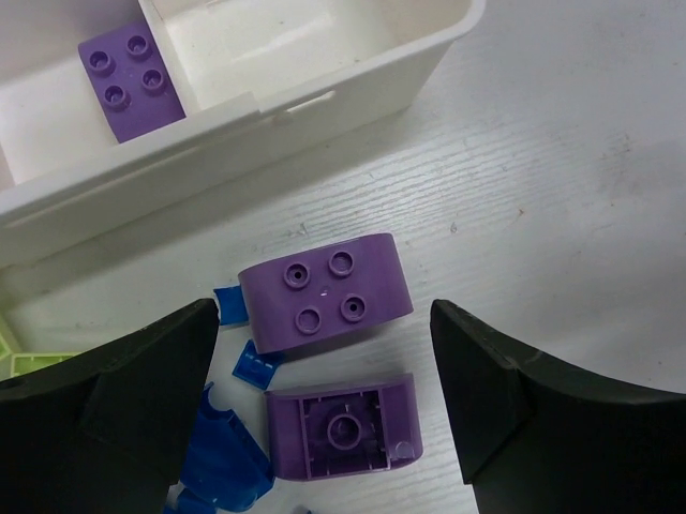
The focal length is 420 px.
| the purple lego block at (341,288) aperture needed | 0.03 m. |
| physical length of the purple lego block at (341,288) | 0.06 m. |
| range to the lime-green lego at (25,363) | 0.16 m. |
